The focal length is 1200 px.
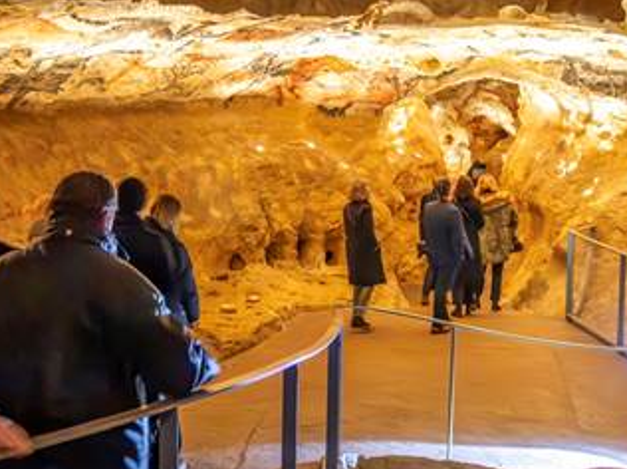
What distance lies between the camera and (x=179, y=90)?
1286 centimetres

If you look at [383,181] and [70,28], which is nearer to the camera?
[70,28]

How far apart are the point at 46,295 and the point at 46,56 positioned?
8.37m

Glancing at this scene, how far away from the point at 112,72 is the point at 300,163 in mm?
3471

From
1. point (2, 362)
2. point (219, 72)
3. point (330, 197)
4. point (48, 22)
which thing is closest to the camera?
point (2, 362)

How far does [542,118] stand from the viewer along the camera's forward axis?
14793 mm

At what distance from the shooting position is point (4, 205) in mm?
13302

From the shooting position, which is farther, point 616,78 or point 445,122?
point 445,122

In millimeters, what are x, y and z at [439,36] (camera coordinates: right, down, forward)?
(1010, -1584, 9623)

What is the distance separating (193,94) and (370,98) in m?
2.31

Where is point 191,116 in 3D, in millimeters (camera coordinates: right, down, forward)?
(-1429, -1383, 14037)

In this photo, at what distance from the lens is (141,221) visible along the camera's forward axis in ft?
16.0

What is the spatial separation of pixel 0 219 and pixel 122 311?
10.8 meters

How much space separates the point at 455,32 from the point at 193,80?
403 centimetres

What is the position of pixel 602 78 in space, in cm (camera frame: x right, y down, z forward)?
(302, -163, 1255)

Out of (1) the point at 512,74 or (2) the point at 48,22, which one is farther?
(1) the point at 512,74

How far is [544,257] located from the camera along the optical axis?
14.0m

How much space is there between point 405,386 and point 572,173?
248 inches

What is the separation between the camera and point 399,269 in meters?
14.8

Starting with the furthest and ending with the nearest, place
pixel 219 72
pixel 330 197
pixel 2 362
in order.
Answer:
1. pixel 330 197
2. pixel 219 72
3. pixel 2 362

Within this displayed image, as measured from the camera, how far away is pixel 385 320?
11368 mm

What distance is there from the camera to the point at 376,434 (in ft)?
24.8

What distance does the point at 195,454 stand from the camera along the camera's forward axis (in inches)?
240
